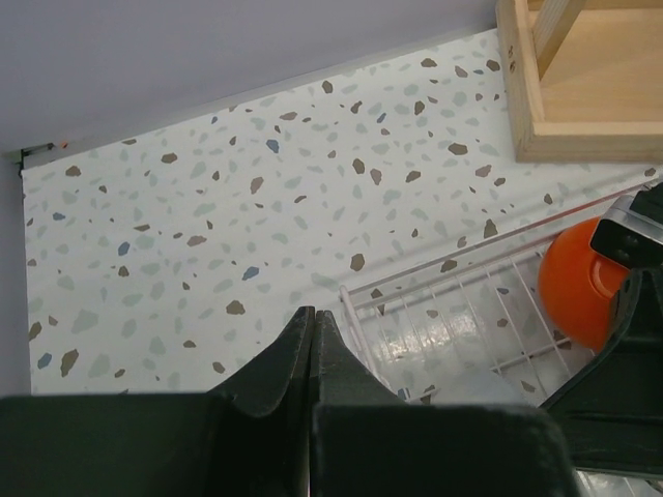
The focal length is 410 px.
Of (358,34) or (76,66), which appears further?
(358,34)

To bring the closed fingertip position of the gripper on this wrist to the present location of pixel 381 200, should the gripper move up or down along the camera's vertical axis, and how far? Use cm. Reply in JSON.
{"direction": "up", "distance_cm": 8.0}

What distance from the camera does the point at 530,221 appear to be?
415 millimetres

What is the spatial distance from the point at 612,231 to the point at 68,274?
0.496 m

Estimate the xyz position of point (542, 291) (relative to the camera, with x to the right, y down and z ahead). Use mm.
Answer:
(171, 33, 335)

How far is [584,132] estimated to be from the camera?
0.389 metres

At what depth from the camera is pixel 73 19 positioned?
1.252 ft

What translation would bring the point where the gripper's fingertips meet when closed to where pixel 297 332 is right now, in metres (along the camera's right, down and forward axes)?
(-0.003, -0.001, -0.031)

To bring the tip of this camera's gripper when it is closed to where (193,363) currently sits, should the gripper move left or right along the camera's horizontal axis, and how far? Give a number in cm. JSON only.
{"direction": "left", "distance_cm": 13.1}

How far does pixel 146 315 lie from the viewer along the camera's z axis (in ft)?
1.333

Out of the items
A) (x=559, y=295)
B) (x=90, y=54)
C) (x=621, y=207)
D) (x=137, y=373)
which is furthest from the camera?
(x=90, y=54)

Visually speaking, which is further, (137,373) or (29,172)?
(29,172)

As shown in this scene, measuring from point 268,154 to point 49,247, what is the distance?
263 millimetres

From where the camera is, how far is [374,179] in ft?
1.456

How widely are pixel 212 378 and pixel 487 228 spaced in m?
0.310

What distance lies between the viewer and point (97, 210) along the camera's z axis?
452mm

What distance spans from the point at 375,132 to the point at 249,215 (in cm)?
17.3

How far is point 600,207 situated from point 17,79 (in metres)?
0.623

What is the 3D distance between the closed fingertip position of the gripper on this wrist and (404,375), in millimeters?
250

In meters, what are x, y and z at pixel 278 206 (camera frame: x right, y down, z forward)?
(-0.065, -0.049, 0.439)

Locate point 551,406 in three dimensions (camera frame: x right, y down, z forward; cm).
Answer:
(11.0, 8.0, 20.6)

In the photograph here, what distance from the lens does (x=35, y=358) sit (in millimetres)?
398

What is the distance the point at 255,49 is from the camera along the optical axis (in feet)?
1.535

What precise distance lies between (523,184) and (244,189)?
0.994ft

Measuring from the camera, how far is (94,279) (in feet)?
1.390

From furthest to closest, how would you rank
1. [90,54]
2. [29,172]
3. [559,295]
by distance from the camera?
[29,172] → [90,54] → [559,295]

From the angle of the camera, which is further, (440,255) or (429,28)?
(429,28)
